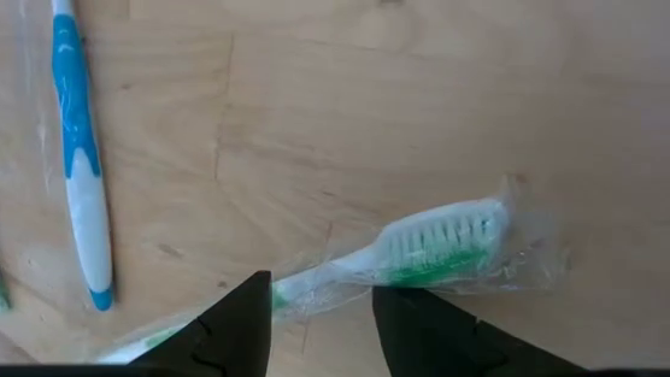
(1) How far to the side of the end effector does the blue-bristled toothbrush at (74, 95) lie? (Unit: mm) Use a full sentence.
Solution: The off-center distance of the blue-bristled toothbrush at (74, 95) from the gripper centerline is 70 mm to the left.
(2) Give the up/down error between the gripper's forward axis and the blue-bristled toothbrush at (74, 95), measured in the wrist camera view. (Unit: mm) Use a full sentence.
Solution: The gripper's vertical error to the blue-bristled toothbrush at (74, 95), expressed in its own frame, is 50 mm up.
(3) Along the gripper's pointing direction, how far is the fingertip plane from the blue-bristled toothbrush at (74, 95)? (Unit: mm) Use a full sentence.
Solution: Along the tool axis, the blue-bristled toothbrush at (74, 95) sits beyond the tool tip by 18 mm.
